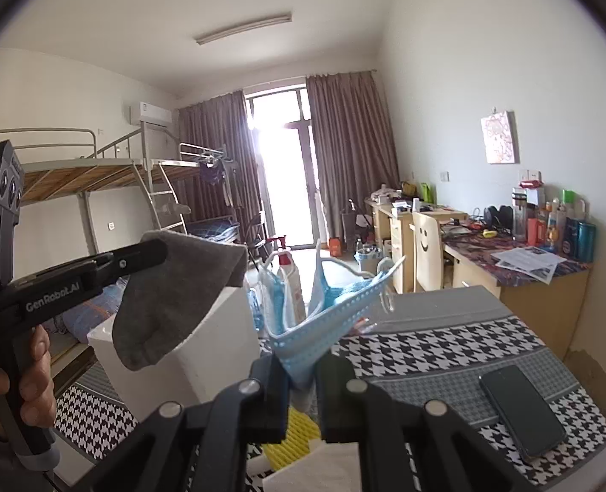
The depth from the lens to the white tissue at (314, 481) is 161 mm.
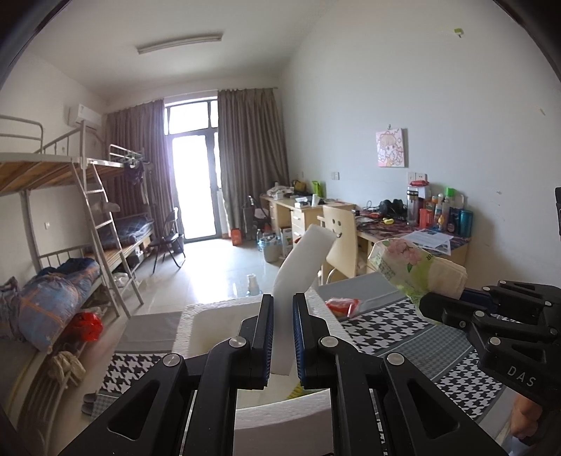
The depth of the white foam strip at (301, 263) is 140 mm.
